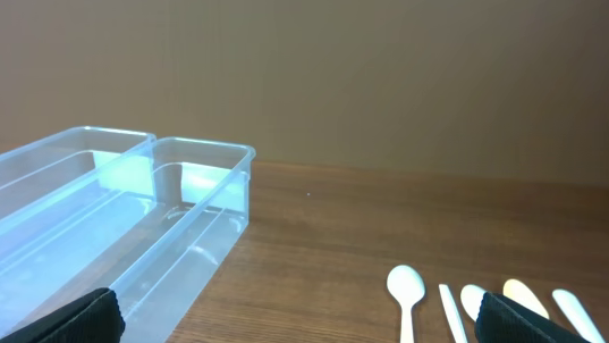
Question: distance camera point (x=557, y=8)
(in centimeters) Leave out the unit.
Answer: 49.1

Question: the depth at point (x=409, y=9) (centimeters)? Leave out the unit.
Answer: 51.5

Question: Relative to the camera, is point (x=498, y=5) nearer than point (x=445, y=250)? Answer yes or no.
Answer: No

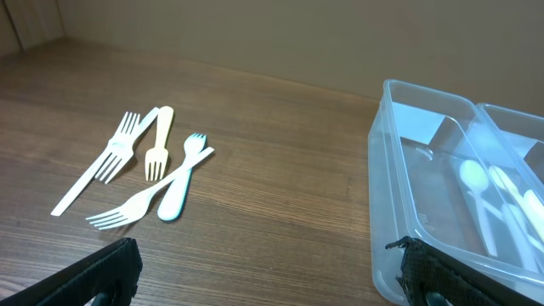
Question: distance camera point (x=218, y=90)
(in centimeters) Leave out the unit.
Answer: 52.2

Question: the depth at point (x=412, y=75) (centimeters)? Leave out the unit.
Answer: 56.3

Question: Relative to the camera, is point (x=222, y=236) nearer than point (x=354, y=172)? Answer yes or no.
Answer: Yes

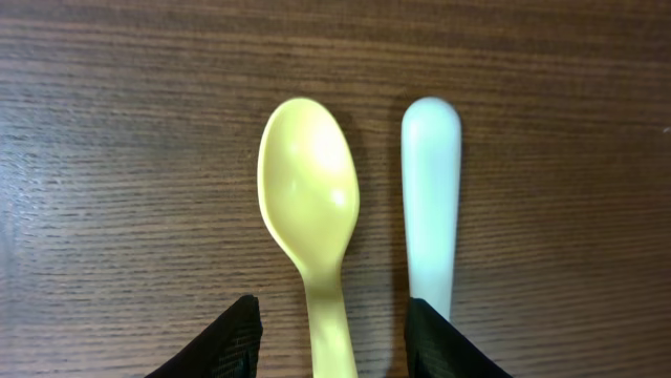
Question: distance camera point (x=493, y=186)
(in centimeters) Leave out the unit.
Answer: 13.1

Question: the depth at point (x=308, y=259) (centimeters)? Leave out the unit.
Answer: 11.1

Question: Relative to the camera, is point (x=563, y=108) nearer than point (x=115, y=116)? Answer yes or no.
Answer: No

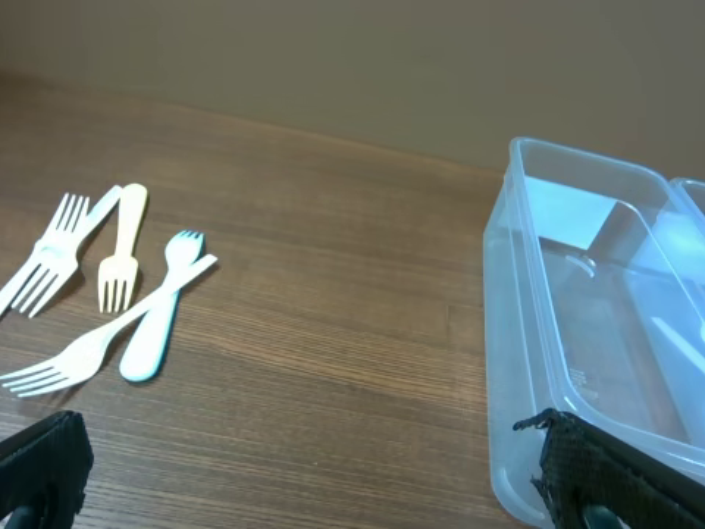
Question: distance camera point (x=563, y=478)
(in centimeters) Leave out the unit.
Answer: 9.0

Question: the depth at point (x=492, y=300) (centimeters)? Leave out the unit.
Answer: 37.3

